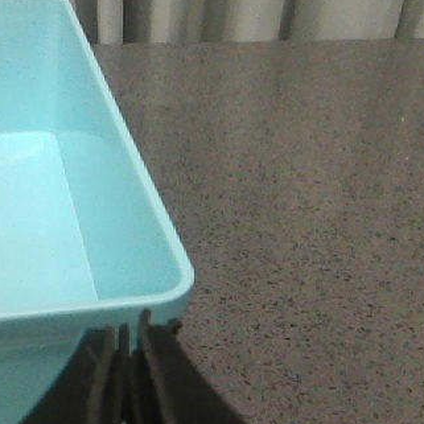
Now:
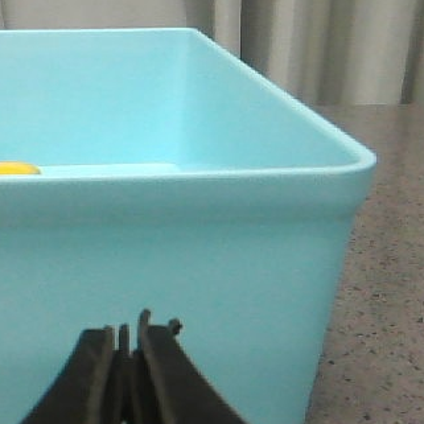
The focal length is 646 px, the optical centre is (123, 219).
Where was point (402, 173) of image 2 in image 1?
[266, 138]
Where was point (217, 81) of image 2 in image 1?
[84, 81]
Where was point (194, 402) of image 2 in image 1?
on the gripper
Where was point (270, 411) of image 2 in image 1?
out of view
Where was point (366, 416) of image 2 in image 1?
out of view
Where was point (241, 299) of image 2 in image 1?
hidden
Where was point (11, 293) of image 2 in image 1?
out of view
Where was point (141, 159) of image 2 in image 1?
[18, 126]
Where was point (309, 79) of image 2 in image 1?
[193, 11]
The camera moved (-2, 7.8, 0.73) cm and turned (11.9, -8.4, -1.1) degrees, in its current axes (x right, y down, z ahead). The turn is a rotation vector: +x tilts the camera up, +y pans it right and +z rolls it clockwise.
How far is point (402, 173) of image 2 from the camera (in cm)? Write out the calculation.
Match in image 1: (266, 138)
Lens distortion: small
Corrected for the turn = (266, 138) rotated by (-11.9, 8.4, 1.1) degrees = (369, 276)
Disparity in y = 276 − 173 = 103 px
Pixels from centre = 276 − 219 = 57 px
Depth = (focal length × move down − pixels from centre × move ahead) ÷ disparity = (646 × 7.8 − 57 × 0.73) ÷ 103 = (5038.8 − 41.61) ÷ 103 = 4997.19 ÷ 103 = 48.5 cm
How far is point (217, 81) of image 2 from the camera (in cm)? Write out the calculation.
Match in image 1: (84, 81)
Lens distortion: small
Corrected for the turn = (84, 81) rotated by (-11.9, 8.4, 1.1) degrees = (180, 217)
Disparity in y = 217 − 81 = 136 px
Pixels from centre = 217 − 219 = -2 px
Depth = (focal length × move down − pixels from centre × move ahead) ÷ disparity = (646 × 7.8 − (-2) × 0.73) ÷ 136 = (5038.8 − (-1.46)) ÷ 136 = 5040.26 ÷ 136 = 37.1 cm
